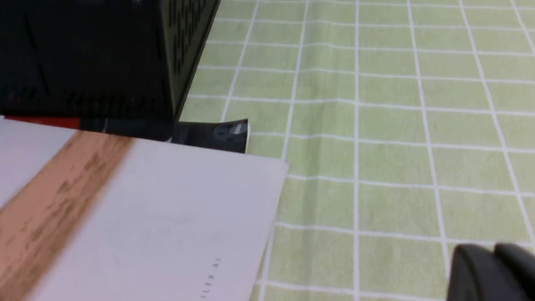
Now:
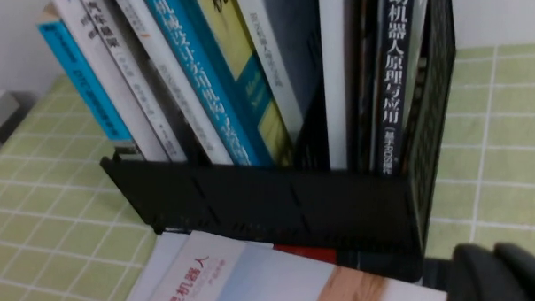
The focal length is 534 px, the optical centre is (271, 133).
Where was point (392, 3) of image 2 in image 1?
out of view
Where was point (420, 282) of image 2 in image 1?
[169, 140]
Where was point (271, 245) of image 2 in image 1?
[2, 116]
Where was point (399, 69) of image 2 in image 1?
out of view
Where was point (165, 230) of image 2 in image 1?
out of view
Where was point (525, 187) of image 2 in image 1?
[279, 72]
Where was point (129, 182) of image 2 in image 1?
out of view
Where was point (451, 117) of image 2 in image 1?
[219, 20]
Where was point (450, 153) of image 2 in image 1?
[214, 47]
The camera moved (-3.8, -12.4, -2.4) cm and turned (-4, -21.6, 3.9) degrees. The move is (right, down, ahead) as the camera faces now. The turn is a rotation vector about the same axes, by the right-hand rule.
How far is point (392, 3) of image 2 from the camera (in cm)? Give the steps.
Same point in image 1: out of view, so can't triangulate
Estimated depth ≈ 26.5 cm
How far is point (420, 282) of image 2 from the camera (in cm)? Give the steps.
Same point in image 1: (169, 140)
Lens distortion: small
Without the rotation = (169, 140) rotated by (4, 21.6, -3.9) degrees = (372, 102)
Parallax in y = 102 - 282 = -180 px
Pixels from centre = 102 - 133 = -31 px
Depth = (focal length * move down - pixels from centre * move ahead) / parallax = (534 * (-12.4) - (-31) * (-2.4)) / (-180) = (-6621.6 - 74.4) / (-180) = -6696 / (-180) = 37.2 cm
